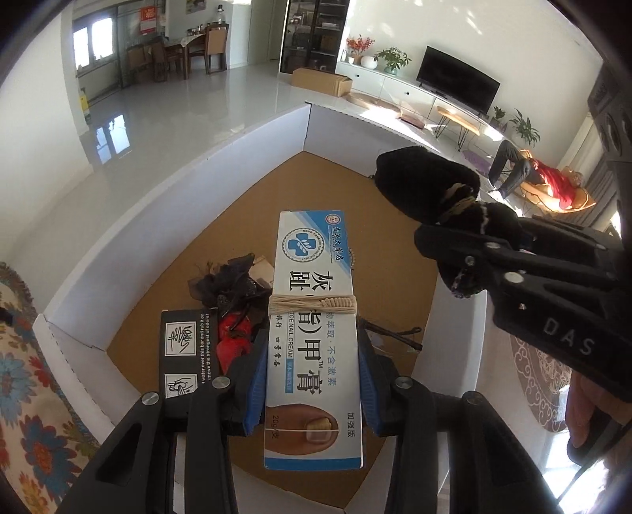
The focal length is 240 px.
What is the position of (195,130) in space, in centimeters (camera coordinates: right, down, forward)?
(-89.3, -110.9, 148.9)

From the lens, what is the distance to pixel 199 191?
0.793 feet

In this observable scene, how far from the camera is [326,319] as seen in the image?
114 mm

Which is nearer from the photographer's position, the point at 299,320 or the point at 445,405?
the point at 445,405

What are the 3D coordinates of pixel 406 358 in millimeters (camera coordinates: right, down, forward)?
(101, 89, 236)

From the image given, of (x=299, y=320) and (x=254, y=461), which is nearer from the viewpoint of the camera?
(x=299, y=320)

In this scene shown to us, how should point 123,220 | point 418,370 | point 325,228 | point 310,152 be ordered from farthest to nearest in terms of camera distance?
point 310,152 → point 418,370 → point 123,220 → point 325,228

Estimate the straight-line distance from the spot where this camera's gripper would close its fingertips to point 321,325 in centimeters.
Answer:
2.1

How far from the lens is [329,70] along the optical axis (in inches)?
86.65

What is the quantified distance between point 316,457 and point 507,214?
0.481 feet

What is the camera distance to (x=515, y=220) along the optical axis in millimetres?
92

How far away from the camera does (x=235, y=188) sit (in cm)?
29.7

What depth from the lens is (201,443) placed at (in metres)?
0.05

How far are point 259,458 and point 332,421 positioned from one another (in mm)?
142

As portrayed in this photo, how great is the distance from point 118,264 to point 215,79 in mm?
3641

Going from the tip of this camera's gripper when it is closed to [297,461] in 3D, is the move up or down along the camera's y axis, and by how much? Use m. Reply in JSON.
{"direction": "down", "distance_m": 0.041}

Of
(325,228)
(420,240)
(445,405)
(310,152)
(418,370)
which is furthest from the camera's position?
(310,152)

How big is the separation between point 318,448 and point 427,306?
24.2 centimetres

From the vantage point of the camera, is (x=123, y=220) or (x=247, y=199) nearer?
(x=123, y=220)

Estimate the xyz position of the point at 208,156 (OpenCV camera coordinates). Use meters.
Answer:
(-0.113, -0.130, 0.229)

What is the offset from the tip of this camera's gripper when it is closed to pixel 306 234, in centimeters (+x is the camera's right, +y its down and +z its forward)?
(-0.2, -5.8, 0.8)

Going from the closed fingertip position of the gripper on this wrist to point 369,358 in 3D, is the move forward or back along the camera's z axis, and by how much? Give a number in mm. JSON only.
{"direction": "back", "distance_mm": 35}

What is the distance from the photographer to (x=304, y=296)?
11.8cm

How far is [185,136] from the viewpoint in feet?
4.68

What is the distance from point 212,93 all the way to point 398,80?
80.67 inches

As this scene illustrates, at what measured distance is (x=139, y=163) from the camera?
1212 millimetres

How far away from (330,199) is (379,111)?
2.46 metres
